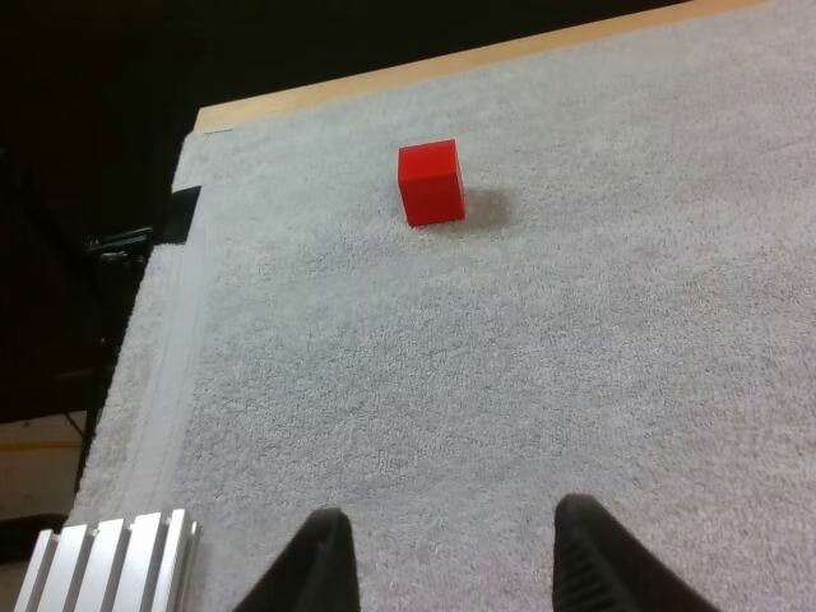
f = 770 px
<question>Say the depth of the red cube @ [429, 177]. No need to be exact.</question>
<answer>50 cm</answer>
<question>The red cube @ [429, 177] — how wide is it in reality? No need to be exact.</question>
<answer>4 cm</answer>
